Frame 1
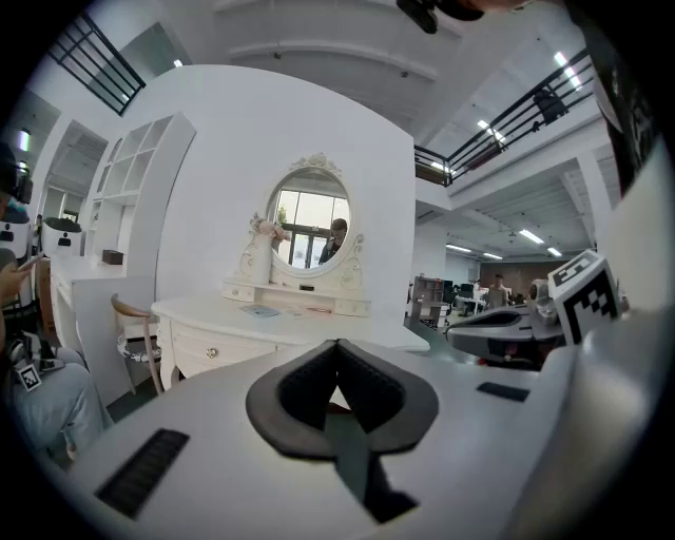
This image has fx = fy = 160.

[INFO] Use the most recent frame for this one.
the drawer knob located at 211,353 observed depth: 38.8 centimeters
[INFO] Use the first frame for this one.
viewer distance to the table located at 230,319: 45.7 centimeters
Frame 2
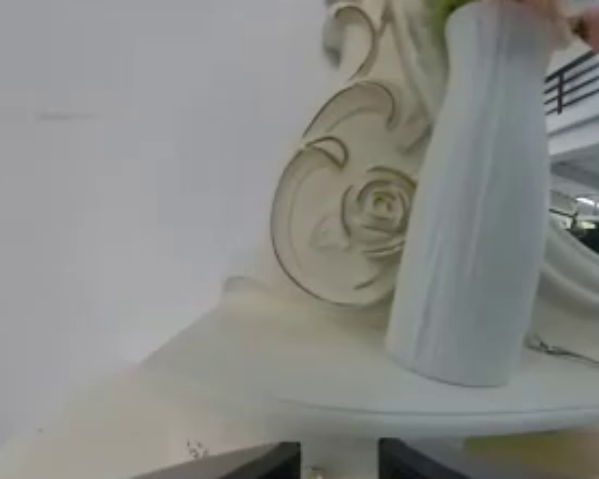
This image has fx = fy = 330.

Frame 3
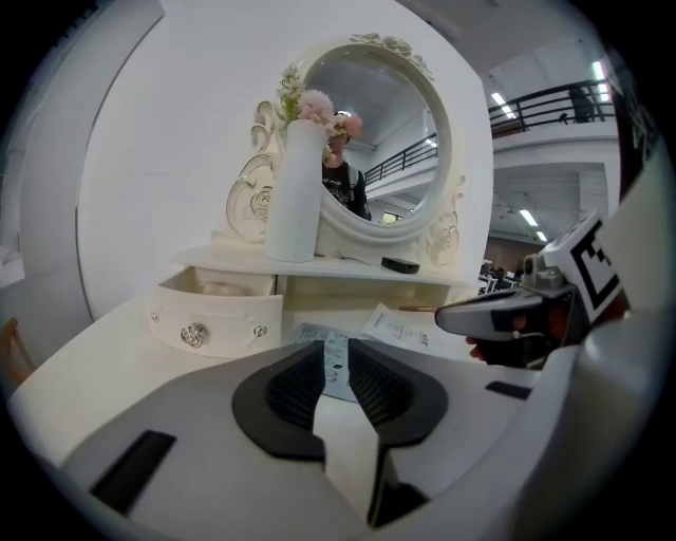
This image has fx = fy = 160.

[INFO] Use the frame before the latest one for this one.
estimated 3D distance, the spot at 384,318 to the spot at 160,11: 34.6 centimeters
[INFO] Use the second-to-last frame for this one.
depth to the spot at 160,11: 27.9 centimeters
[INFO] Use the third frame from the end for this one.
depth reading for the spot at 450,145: 281.7 centimeters
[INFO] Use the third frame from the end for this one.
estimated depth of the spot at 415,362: 6.9 centimeters
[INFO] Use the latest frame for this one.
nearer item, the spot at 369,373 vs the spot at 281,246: the spot at 369,373
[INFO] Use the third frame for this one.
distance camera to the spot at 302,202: 23.5 centimeters
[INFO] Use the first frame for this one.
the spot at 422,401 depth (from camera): 4.1 centimeters
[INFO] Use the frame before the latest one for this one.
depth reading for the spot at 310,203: 25.7 centimeters
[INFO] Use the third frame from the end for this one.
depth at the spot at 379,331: 54.7 centimeters
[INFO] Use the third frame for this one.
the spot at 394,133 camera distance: 384.6 centimeters
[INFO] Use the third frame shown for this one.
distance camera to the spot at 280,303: 16.0 centimeters
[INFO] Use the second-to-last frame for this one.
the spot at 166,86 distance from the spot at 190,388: 25.5 centimeters
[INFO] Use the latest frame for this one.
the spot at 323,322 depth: 25.6 centimeters
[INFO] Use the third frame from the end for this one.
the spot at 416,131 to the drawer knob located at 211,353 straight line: 486.7 centimeters
